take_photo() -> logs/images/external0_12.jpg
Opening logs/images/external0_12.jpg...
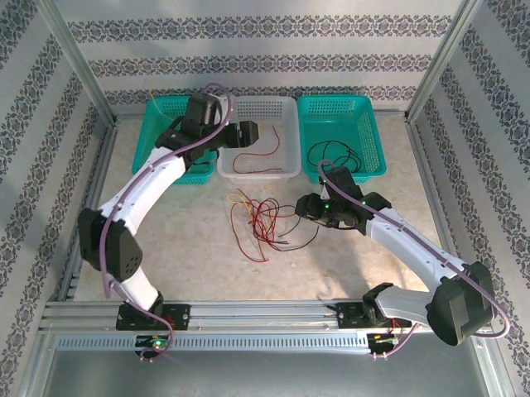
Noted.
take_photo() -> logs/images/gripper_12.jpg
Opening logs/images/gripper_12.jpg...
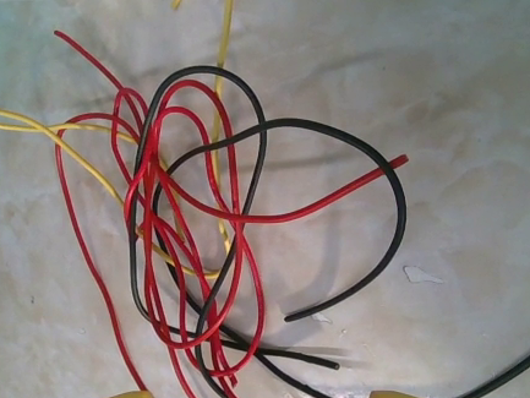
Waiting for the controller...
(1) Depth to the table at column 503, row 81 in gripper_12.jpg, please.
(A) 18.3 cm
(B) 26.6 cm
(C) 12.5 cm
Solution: (A)
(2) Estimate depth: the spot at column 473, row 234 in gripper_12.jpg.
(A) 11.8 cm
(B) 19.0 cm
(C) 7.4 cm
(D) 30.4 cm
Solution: (B)
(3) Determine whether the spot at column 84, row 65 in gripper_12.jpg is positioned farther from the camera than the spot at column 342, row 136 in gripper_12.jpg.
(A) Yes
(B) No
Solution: (A)
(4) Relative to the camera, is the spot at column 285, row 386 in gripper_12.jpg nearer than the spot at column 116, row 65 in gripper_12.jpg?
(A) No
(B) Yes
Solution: (B)
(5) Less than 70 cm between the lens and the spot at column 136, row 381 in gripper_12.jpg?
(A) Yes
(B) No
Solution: (A)
